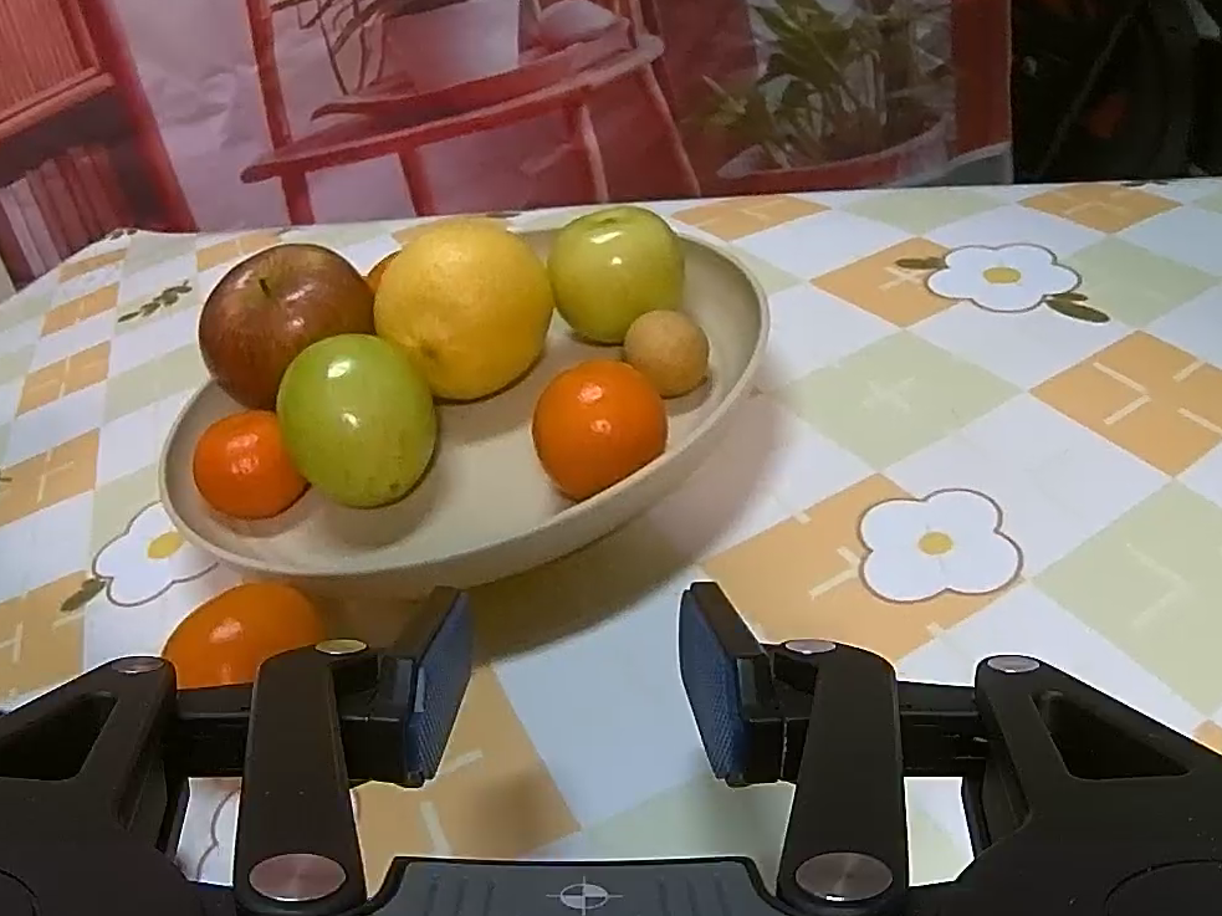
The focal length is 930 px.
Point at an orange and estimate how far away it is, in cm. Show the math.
Pixel: (598, 419)
Edge pixels: (539, 457), (652, 388)
Size in the image = sqrt((652 - 539)^2 + (457 - 388)^2) = 132 px
True size ≈ 3.4 cm
Distance = focal length * true size / size in the image = 930 * 3.4 / 132 = 24.0 cm
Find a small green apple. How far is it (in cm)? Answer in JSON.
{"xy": [618, 262], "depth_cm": 29.9}
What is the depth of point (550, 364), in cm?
31.7
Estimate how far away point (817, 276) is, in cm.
34.2
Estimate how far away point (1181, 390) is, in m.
0.228
